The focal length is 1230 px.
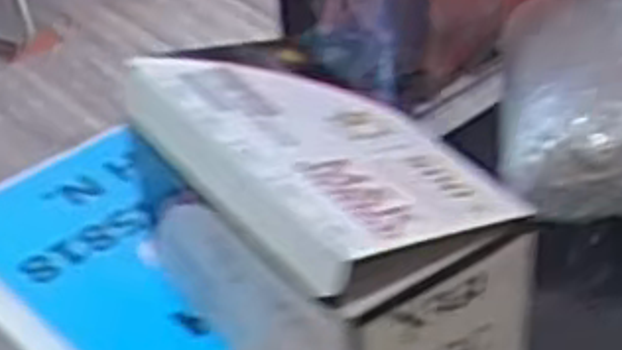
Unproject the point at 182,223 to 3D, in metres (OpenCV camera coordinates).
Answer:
(-0.058, 0.022, 0.555)

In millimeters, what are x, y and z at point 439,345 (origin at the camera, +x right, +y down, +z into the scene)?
(51, 68, 485)

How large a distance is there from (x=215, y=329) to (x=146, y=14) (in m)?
2.411

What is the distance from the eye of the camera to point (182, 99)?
525 millimetres

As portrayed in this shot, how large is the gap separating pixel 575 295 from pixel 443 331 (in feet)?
0.527

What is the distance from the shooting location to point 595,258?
0.609 m

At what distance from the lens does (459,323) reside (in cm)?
48.5

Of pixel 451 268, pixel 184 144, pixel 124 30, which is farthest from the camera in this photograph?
pixel 124 30

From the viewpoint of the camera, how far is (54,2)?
9.305ft

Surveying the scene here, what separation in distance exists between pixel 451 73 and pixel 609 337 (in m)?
0.173

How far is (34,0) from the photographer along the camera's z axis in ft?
9.078

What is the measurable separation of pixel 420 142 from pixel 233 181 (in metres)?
0.087

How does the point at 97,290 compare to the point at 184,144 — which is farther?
the point at 97,290

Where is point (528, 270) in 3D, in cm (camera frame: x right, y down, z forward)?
(8.8, 3.9, 49.2)

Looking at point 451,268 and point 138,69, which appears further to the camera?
point 138,69

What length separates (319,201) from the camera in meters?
0.465

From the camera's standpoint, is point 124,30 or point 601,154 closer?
point 601,154

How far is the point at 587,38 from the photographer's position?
2.027 feet

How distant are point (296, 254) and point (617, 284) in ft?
0.759

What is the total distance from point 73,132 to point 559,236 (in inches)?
84.44

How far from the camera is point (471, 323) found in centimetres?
49.0

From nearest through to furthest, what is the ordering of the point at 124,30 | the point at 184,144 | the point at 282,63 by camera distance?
1. the point at 184,144
2. the point at 282,63
3. the point at 124,30

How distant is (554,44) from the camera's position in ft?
2.059
